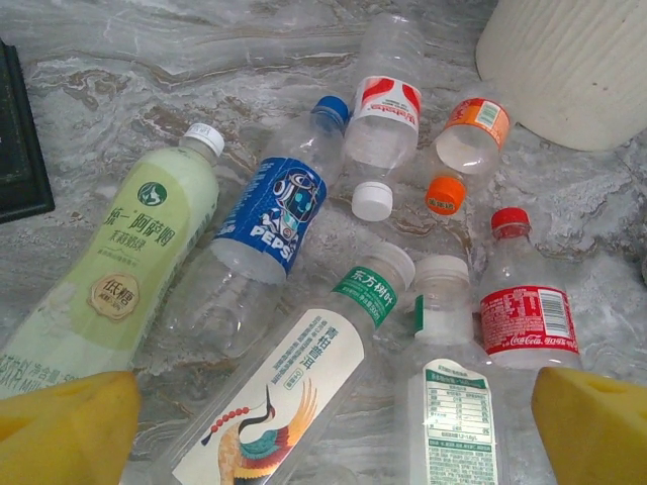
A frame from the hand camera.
1. How far does the Coca-Cola bottle sit from the gripper fingertips in centimeters? Reply in plain English.
Measured from the fingertips, the Coca-Cola bottle is 22.7 cm away.
